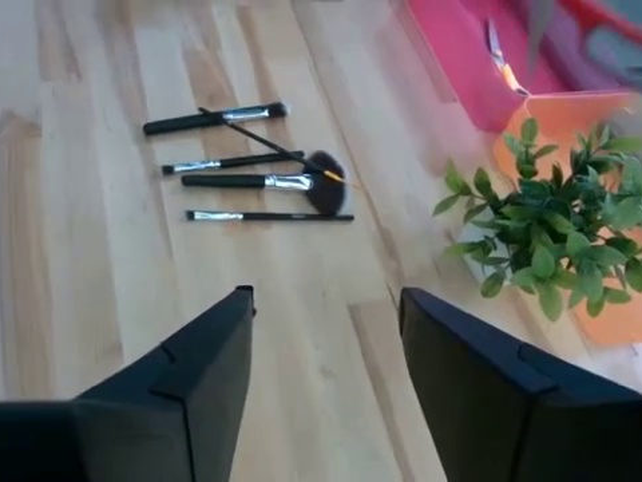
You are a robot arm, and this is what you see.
Side of the leafy plant with respect to the end effector: left or right?
Answer:
right
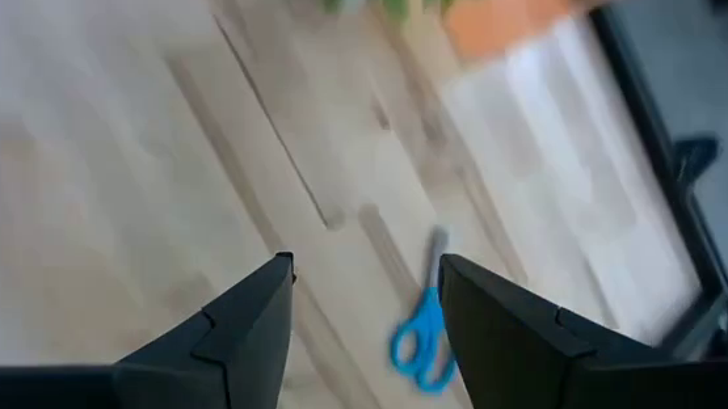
Side of the blue scissors with respect to the end effector: left or right?
Answer:
right
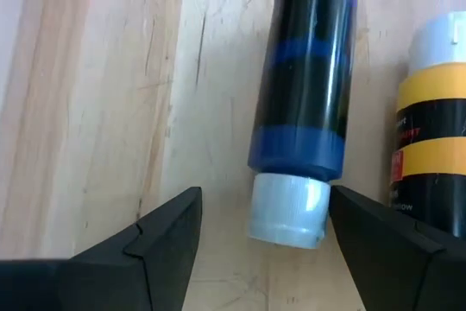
Side of the yellow-and-black tube with respect to the end effector: left or right?
Answer:
right
